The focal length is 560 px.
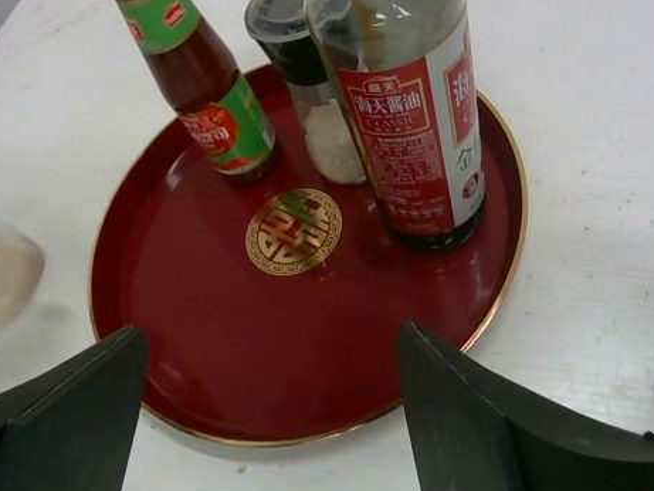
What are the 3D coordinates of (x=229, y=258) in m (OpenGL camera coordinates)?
(-0.070, -0.010, -0.393)

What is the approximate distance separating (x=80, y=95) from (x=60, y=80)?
51 millimetres

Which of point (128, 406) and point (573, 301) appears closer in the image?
point (128, 406)

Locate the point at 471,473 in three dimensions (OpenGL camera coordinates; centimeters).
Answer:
(2.3, -3.6, -8.9)

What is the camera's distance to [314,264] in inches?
14.54

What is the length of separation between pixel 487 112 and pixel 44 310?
1.175 feet

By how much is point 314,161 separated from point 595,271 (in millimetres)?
190

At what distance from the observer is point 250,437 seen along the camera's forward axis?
308 mm

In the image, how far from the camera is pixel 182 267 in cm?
40.2

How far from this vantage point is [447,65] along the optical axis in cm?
23.1

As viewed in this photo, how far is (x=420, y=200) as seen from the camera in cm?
29.8

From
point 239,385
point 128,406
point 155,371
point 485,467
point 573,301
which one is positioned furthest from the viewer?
point 155,371

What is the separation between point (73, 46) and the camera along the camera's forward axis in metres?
0.617

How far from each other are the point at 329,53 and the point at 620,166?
213 mm

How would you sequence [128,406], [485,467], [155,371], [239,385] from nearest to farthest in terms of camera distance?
[485,467] < [128,406] < [239,385] < [155,371]

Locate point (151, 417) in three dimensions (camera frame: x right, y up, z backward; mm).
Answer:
(-114, -112, -350)

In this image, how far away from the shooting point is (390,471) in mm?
294

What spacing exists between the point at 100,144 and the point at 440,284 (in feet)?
1.151

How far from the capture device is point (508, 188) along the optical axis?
1.139ft

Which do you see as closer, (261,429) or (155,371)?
(261,429)

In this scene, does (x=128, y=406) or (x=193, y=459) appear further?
(x=193, y=459)

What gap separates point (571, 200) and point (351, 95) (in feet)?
0.569

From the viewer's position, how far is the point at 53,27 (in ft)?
2.140
